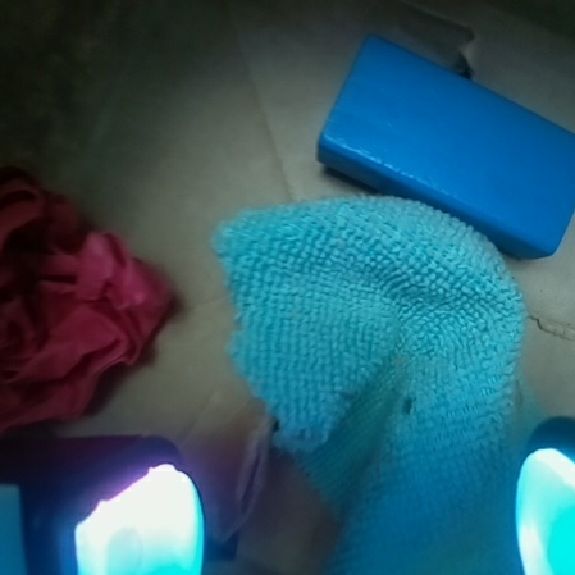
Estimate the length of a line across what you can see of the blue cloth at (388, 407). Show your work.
Actual size ≈ 5.3 cm
Edge pixels: (269, 412), (515, 402)
Size in pixels = sqrt((515 - 269)^2 + (412 - 402)^2) = 246 px
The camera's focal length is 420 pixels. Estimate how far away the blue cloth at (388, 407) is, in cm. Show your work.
Distance = focal length * actual size / size in pixels = 420 * 5.3 / 246 = 9.0 cm
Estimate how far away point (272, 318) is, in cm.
8.9
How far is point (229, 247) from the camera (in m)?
0.084
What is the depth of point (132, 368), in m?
0.116
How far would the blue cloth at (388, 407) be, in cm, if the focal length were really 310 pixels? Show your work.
Distance = focal length * actual size / size in pixels = 310 * 5.3 / 246 = 6.7 cm
